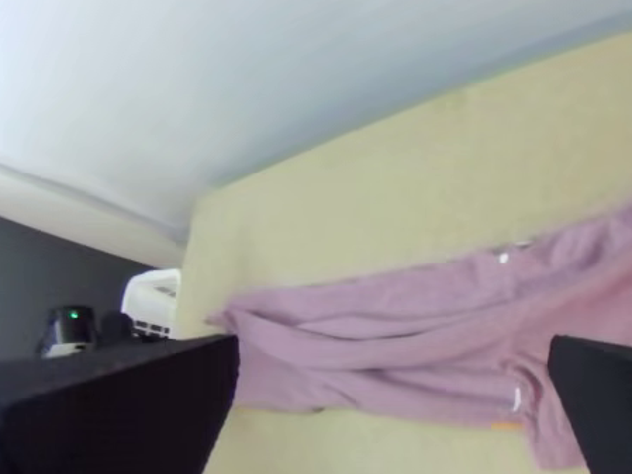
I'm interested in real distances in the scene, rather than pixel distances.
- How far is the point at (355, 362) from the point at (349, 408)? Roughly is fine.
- 2 inches
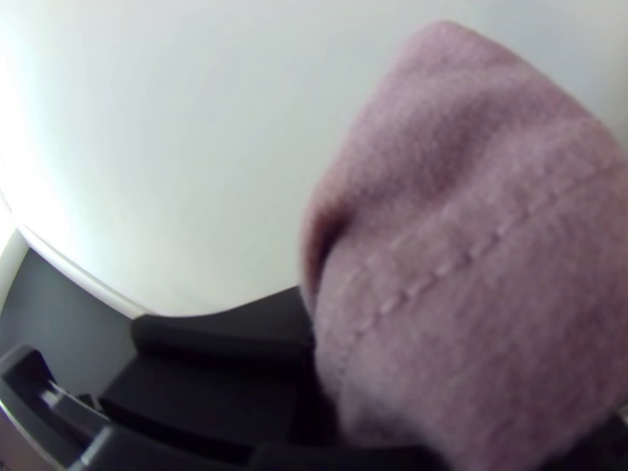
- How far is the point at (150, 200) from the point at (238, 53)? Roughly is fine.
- 12 inches
